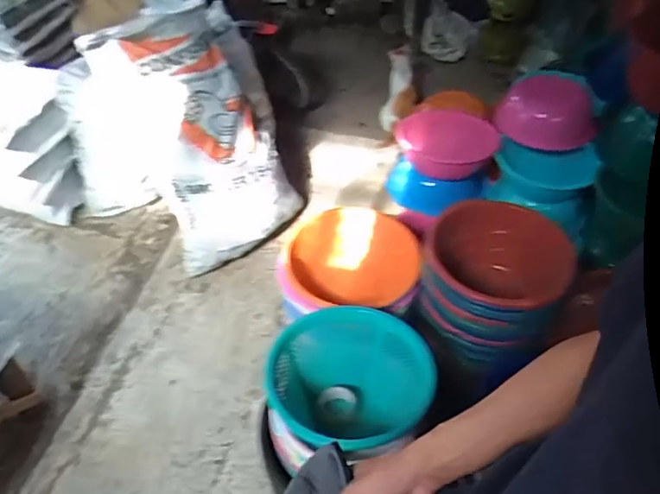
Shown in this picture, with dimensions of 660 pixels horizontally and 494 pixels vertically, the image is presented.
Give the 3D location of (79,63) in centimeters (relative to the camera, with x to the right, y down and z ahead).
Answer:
(-79.9, -58.7, 165.1)

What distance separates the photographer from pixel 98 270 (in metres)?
1.872

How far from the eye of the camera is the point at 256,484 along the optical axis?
1408 mm

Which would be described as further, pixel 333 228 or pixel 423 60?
pixel 423 60

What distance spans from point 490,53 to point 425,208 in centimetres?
125.0

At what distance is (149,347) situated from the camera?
166.6cm

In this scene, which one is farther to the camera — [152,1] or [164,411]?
[152,1]

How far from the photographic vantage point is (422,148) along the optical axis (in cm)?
170.8

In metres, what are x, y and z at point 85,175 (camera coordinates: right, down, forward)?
(-0.909, -0.265, 1.917)

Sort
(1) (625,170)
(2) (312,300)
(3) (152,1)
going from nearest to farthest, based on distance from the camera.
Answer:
(2) (312,300) → (1) (625,170) → (3) (152,1)

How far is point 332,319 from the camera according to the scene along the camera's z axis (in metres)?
1.163

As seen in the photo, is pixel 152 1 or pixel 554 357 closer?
pixel 554 357

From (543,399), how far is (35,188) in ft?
6.290

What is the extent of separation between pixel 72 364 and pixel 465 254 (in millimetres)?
1222

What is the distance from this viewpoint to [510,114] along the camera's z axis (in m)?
1.756

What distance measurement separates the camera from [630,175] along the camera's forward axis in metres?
1.650

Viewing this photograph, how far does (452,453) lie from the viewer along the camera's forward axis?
559 mm

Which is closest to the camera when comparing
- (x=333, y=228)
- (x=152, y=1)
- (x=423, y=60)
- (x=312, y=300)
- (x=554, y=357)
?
(x=554, y=357)

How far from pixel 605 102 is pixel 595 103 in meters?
0.029

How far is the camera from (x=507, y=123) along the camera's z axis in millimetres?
1769

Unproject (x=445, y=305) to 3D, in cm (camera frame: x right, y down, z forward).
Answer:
(26.4, 13.3, 118.0)

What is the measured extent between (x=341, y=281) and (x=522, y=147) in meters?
0.821

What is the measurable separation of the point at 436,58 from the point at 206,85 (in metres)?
1.361
